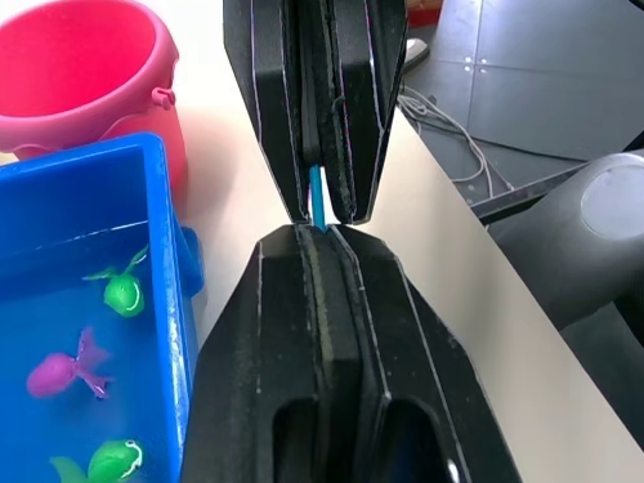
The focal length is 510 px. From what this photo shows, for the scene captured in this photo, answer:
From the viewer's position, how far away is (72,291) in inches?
10.18

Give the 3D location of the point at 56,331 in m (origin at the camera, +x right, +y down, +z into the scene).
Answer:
(-0.135, 0.046, 0.246)

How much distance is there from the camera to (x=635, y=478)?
215mm

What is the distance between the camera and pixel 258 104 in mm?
101

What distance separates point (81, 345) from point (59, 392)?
0.077 ft

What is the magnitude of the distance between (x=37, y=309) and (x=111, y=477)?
0.102 metres

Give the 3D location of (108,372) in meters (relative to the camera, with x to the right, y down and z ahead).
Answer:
(-0.101, 0.062, 0.233)

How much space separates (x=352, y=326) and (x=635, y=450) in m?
0.219

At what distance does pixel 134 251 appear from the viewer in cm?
26.8

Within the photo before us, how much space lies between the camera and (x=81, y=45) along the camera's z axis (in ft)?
0.981

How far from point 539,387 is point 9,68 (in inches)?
13.03

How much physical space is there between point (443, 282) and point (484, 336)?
35mm

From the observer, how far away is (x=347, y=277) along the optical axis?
7.1cm

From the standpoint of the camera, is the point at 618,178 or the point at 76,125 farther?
the point at 618,178

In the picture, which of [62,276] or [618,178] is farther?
[618,178]

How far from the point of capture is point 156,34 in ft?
0.862

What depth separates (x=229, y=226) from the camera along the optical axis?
0.295 meters

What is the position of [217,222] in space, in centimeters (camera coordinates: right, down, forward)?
(-6.2, -1.2, 29.7)

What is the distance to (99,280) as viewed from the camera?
26.2 centimetres

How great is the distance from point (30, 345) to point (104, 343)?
40 millimetres

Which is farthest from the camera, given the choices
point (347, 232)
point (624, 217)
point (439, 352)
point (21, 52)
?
point (624, 217)

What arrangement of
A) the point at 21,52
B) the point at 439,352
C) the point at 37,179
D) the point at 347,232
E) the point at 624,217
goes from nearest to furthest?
the point at 439,352 → the point at 347,232 → the point at 37,179 → the point at 21,52 → the point at 624,217
